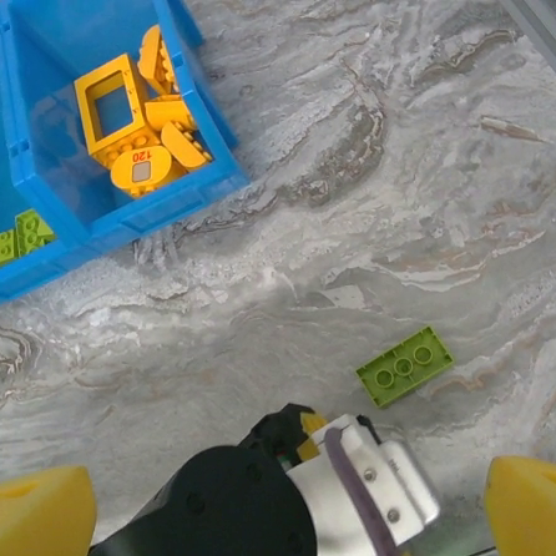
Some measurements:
Q: how wide is the lime green brick near <415, 360>, more than 17 millimeters? Answer yes or no.
A: Yes.
Q: What's the end-to-end length of the lime green brick near <415, 360> in millimeters?
A: Roughly 62 millimeters.
